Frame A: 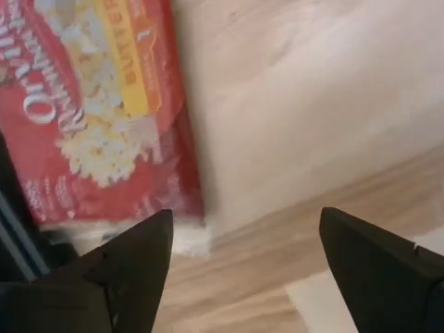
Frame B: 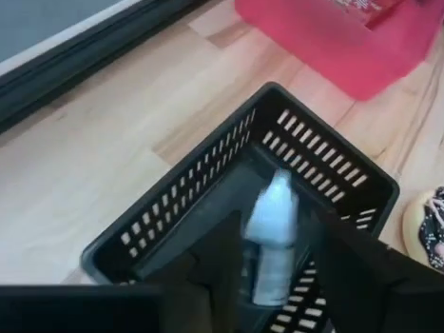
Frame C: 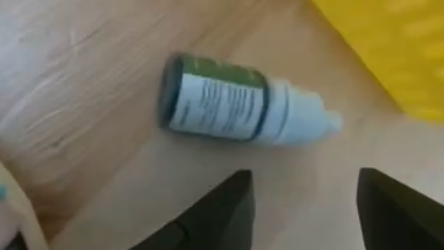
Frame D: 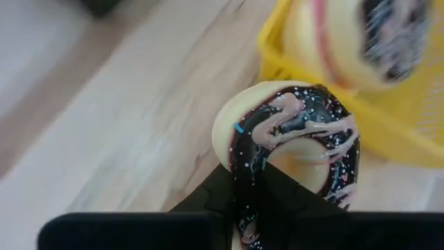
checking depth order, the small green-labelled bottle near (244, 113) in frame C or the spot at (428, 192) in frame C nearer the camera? small green-labelled bottle near (244, 113) in frame C
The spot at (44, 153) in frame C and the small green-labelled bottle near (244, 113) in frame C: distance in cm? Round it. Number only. 5
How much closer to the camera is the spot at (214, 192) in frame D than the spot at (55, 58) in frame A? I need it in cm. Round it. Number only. 7
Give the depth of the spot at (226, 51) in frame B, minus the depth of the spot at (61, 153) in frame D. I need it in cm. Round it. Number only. 14
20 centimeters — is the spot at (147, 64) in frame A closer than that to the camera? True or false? true
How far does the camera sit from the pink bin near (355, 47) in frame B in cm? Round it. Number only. 25
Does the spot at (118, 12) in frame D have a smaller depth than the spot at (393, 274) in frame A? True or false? false
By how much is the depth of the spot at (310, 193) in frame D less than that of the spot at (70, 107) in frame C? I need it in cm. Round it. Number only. 3
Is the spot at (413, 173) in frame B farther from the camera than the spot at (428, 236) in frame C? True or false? true
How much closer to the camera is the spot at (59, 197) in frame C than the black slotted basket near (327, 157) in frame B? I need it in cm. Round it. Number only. 12
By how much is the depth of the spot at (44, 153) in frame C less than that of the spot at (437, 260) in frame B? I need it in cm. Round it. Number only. 11
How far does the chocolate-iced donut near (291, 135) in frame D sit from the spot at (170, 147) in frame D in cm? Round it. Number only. 9
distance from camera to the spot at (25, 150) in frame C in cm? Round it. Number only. 9
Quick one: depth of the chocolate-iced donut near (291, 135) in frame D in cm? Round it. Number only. 9
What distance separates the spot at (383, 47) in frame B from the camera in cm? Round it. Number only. 24
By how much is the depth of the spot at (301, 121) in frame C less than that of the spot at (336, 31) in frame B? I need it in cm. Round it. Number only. 15
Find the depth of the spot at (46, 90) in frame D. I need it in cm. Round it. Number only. 15
